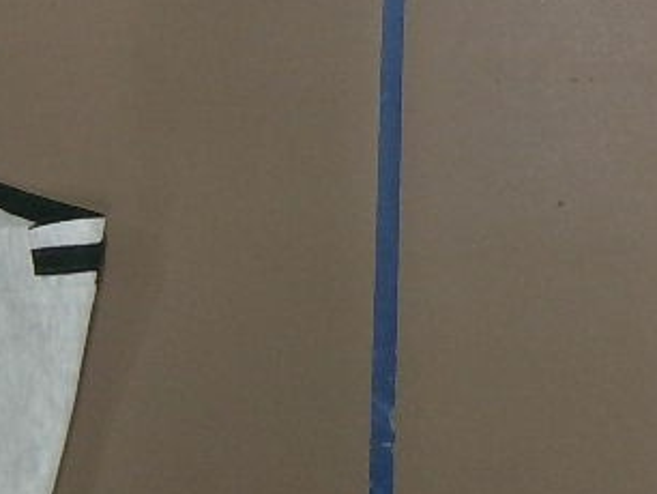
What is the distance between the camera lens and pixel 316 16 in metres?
0.46

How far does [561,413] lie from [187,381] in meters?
0.15

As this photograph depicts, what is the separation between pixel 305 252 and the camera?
0.43 meters

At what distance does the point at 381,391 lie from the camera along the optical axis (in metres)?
0.42

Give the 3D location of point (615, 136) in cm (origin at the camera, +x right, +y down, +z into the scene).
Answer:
(12.7, -4.8, 42.7)

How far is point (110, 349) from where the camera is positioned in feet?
1.44

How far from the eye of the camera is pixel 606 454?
1.303 ft

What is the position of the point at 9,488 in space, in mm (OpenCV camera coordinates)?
(-128, 97, 430)

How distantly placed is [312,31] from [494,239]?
13.1 cm

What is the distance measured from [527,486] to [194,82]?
0.756 feet

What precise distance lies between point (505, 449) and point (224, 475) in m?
0.11

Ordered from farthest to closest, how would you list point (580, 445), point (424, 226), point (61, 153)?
point (61, 153)
point (424, 226)
point (580, 445)

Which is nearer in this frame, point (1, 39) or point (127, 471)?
point (127, 471)

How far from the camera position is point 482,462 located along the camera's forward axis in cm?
40.4

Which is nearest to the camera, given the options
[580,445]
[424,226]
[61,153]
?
[580,445]

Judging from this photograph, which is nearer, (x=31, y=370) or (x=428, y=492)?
(x=428, y=492)

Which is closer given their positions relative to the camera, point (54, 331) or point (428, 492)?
point (428, 492)

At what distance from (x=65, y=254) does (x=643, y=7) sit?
10.91 inches

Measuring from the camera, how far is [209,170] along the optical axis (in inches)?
17.76

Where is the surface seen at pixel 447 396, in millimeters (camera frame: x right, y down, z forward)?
(49, 61, 412)

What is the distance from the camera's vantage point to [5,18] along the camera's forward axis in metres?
0.48

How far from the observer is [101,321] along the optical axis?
1.452ft
